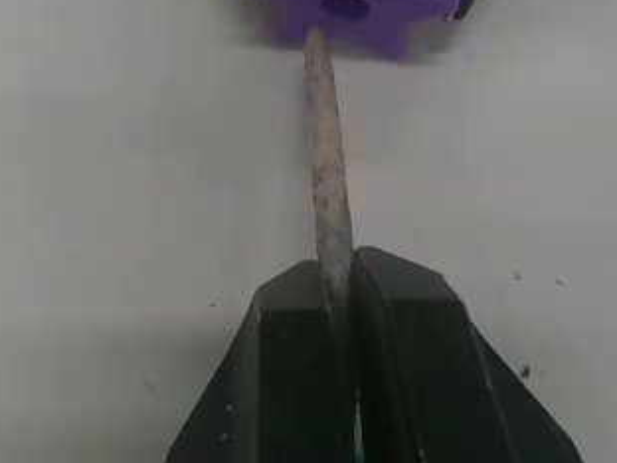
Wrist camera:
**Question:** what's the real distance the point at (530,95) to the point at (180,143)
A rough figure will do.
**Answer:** 55 mm

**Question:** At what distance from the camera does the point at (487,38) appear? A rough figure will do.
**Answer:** 126 mm

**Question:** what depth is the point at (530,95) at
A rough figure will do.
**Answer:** 123 mm

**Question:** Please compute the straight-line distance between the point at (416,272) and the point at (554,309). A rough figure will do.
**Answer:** 34 mm

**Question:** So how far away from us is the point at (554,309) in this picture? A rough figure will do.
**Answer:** 114 mm

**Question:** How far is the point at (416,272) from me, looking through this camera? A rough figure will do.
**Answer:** 90 mm

